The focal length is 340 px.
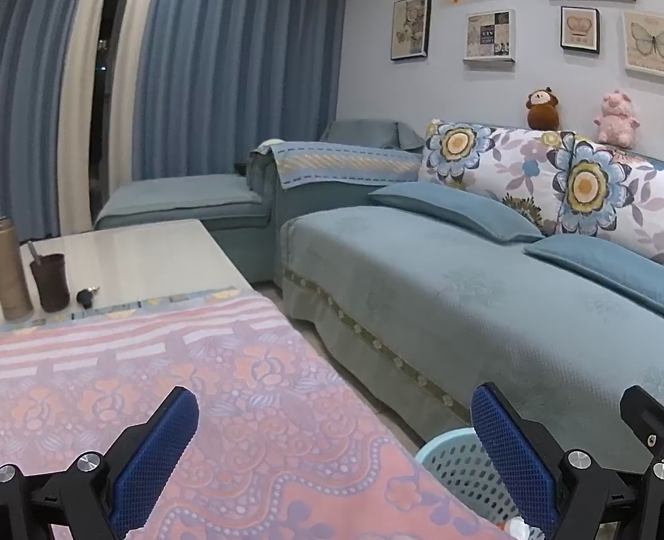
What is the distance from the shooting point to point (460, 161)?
47.36 inches

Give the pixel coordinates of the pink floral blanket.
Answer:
[202, 427]

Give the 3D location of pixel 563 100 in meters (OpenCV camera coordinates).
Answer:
(0.942, -0.720, 1.045)

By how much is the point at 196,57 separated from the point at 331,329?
2.035m

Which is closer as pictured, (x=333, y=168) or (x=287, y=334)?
(x=287, y=334)

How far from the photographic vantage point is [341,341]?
3.208 feet

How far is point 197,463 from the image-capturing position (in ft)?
0.823

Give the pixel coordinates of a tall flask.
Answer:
(8,271)

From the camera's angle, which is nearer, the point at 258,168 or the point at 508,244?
the point at 508,244

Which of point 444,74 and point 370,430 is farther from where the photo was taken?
point 444,74

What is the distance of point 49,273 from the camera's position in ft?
1.484

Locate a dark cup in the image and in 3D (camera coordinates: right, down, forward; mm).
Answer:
[50,282], at (-498, 11, 457)

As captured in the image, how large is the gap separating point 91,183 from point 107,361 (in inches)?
83.35

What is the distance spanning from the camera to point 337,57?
91.32 inches

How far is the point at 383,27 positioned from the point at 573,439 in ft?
7.920

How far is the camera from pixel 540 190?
37.91 inches

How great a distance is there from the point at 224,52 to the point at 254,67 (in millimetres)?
245

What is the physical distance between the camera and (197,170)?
2.140 m

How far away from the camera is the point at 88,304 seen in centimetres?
49.8

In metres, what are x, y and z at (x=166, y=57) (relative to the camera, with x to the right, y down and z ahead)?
(-1.084, -1.420, 1.755)
